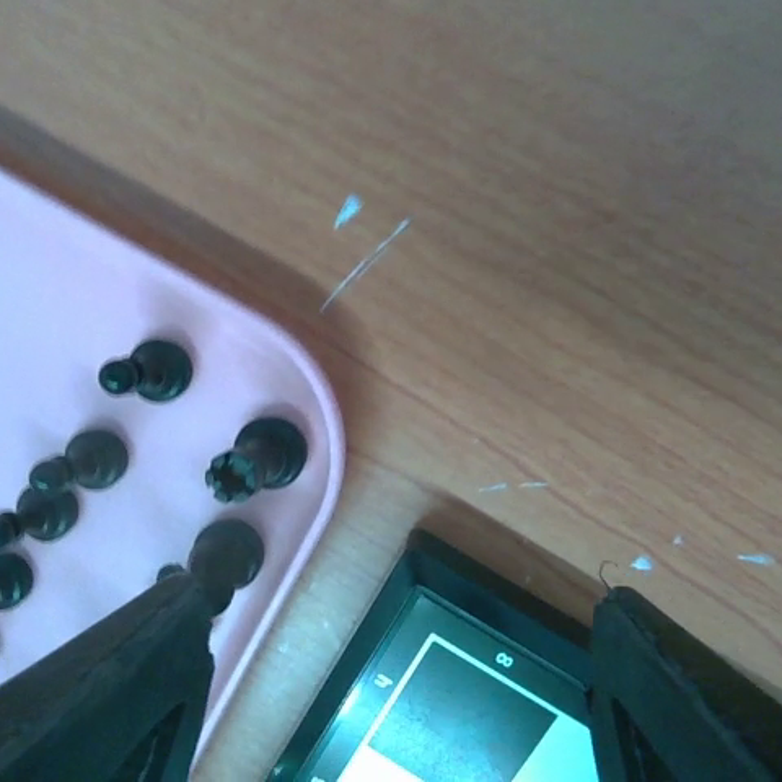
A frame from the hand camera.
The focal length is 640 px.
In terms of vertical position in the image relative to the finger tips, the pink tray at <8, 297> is further up.
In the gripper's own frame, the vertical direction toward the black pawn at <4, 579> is down.
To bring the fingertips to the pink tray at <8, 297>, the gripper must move 4.0 inches to the left, 0.9 inches up and 3.3 inches forward.
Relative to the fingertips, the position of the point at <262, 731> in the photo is lower.
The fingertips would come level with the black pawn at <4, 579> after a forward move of 2.2 inches.
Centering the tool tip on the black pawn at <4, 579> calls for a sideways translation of 4.2 inches to the left.
